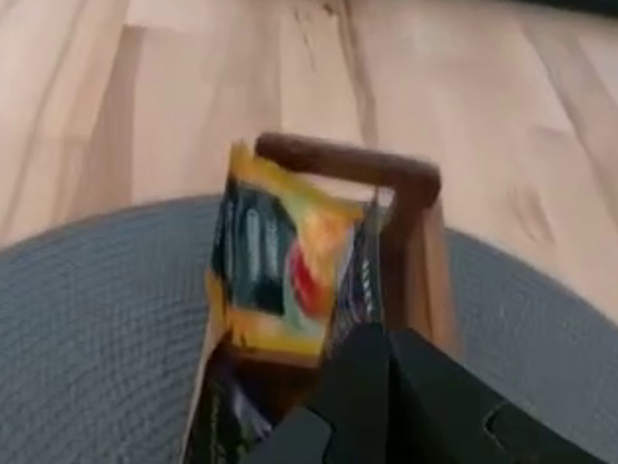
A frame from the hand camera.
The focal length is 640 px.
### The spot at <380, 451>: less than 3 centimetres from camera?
Nope.

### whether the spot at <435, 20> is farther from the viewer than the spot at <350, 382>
Yep.

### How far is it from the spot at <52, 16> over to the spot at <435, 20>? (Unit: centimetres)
Approximately 25.4 centimetres.

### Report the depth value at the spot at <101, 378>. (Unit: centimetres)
Close to 22.3 centimetres.

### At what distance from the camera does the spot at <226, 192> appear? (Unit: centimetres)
Close to 20.2 centimetres.

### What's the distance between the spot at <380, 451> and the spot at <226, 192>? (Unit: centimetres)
They're about 14.5 centimetres apart.

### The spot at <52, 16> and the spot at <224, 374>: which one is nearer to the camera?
Closer: the spot at <224, 374>

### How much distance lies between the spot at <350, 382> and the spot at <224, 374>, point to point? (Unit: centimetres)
9.7 centimetres or so.

